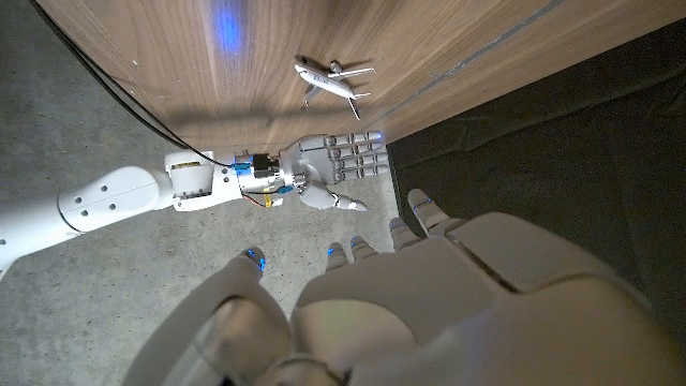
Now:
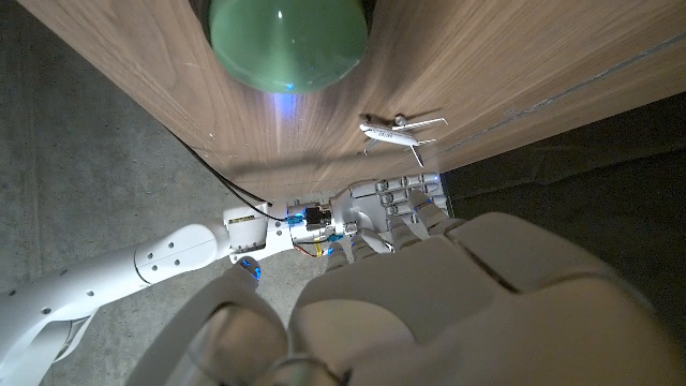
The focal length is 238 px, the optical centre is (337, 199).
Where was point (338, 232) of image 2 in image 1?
[287, 183]
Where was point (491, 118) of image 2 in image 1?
[418, 78]
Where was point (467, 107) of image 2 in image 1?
[396, 62]
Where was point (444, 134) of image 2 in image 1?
[380, 93]
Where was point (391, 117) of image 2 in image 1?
[327, 63]
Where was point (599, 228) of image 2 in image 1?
[503, 185]
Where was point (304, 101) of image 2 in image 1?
[236, 29]
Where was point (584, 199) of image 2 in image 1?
[494, 162]
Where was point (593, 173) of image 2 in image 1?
[501, 139]
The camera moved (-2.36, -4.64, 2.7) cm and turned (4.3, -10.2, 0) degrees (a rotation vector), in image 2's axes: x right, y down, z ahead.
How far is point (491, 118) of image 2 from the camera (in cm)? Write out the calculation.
Match in image 1: (418, 78)
Lens distortion: small, but non-square pixels can throw off triangulation
Depth by eye ≈ 35.6 cm
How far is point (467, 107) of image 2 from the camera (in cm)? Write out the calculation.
Match in image 1: (396, 62)
Lens distortion: small, but non-square pixels can throw off triangulation
Depth by eye ≈ 30.4 cm
